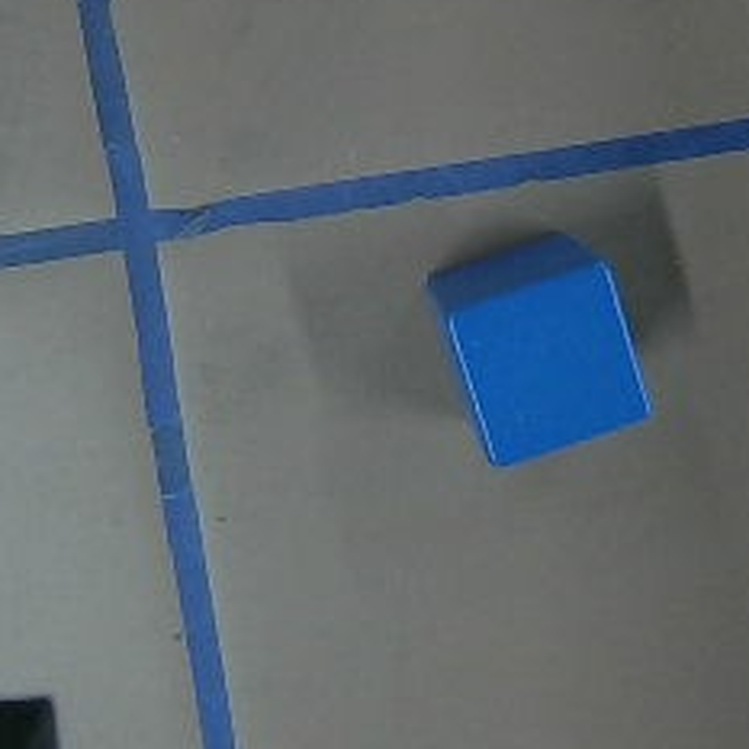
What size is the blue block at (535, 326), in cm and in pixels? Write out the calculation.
Physical span ≈ 6.0 cm
Endpoints: (511, 251), (572, 441)
Apparent span = sqrt((572 - 511)^2 + (441 - 251)^2) = 200 px
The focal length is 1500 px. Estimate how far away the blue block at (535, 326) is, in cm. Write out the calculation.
Distance = focal length * physical span / apparent span = 1500 * 6.0 / 200 = 45.0 cm
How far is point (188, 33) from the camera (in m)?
0.448
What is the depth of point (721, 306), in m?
0.477
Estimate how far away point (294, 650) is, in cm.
47.7
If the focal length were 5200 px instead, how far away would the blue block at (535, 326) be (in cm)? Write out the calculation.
Distance = focal length * physical span / apparent span = 5200 * 6.0 / 200 = 156.0 cm
